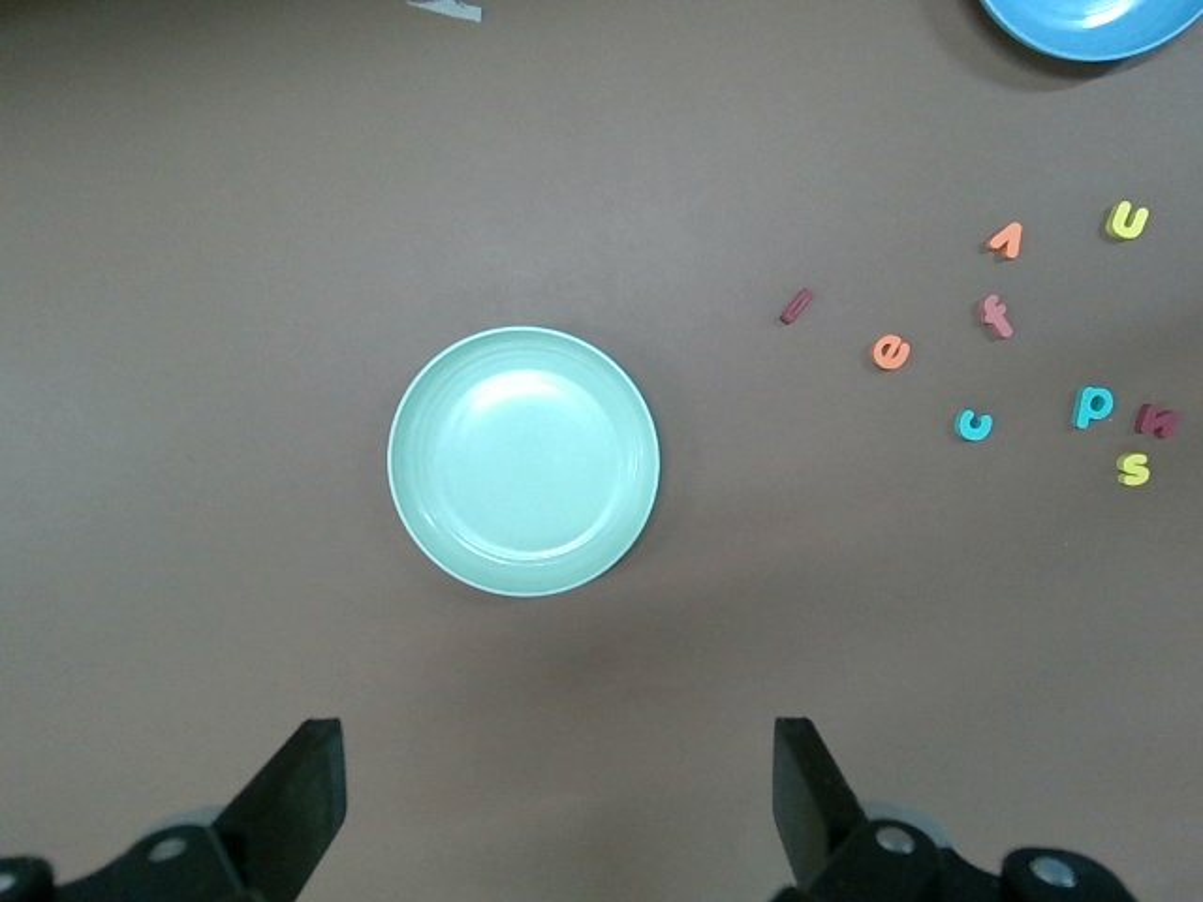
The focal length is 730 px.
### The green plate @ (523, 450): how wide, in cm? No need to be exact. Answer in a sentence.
From the image, the width of the green plate @ (523, 450) is estimated at 20 centimetres.

